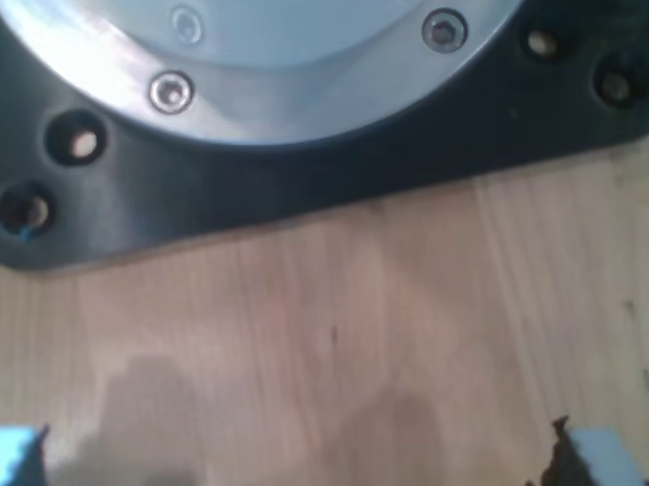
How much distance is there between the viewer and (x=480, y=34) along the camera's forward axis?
159 mm

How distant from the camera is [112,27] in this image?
0.153 metres

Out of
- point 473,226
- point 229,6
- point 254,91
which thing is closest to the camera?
point 229,6

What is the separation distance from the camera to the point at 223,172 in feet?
0.535

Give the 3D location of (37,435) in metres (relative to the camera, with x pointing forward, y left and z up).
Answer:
(0.125, 0.041, -0.027)

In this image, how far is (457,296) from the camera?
0.566 feet

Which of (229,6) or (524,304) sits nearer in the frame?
(229,6)

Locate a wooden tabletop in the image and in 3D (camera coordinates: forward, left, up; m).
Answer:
(330,324), at (0.173, -0.001, -0.016)

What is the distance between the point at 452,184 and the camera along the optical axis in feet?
0.571

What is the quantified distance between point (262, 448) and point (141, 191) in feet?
0.184

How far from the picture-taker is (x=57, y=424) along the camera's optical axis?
17.4 cm

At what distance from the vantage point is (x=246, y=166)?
16.2 centimetres

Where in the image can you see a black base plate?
(287, 175)

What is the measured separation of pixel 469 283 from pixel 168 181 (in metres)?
0.063

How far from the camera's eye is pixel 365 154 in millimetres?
160

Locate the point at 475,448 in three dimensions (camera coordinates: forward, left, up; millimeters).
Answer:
(171, -29, -40)

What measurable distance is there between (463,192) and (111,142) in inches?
2.78

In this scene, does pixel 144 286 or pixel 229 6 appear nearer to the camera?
pixel 229 6

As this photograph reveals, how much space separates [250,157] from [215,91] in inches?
0.55
